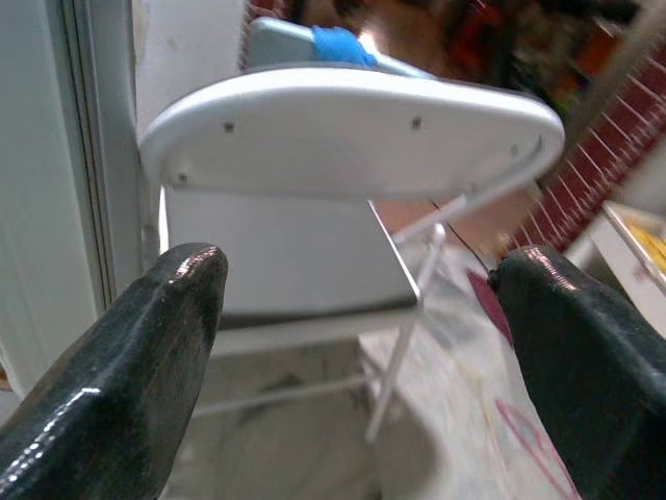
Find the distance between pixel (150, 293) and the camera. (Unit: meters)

0.072 meters

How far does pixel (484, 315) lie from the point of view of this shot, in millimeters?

1196 millimeters

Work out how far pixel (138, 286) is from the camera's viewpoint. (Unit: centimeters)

7.5 centimeters

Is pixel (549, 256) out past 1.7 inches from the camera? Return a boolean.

True

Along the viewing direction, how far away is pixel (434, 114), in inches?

13.3 inches

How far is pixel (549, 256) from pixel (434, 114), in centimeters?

27.3 centimeters

